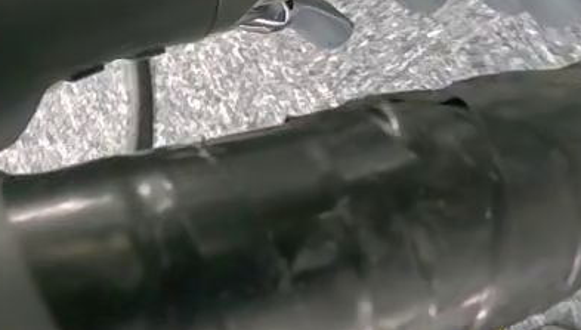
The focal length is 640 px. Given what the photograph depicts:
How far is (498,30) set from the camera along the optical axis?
664 millimetres

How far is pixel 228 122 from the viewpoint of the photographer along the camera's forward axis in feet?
2.626

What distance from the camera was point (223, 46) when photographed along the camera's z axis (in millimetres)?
813

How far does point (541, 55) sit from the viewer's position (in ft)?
2.104

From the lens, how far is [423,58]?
2.292ft
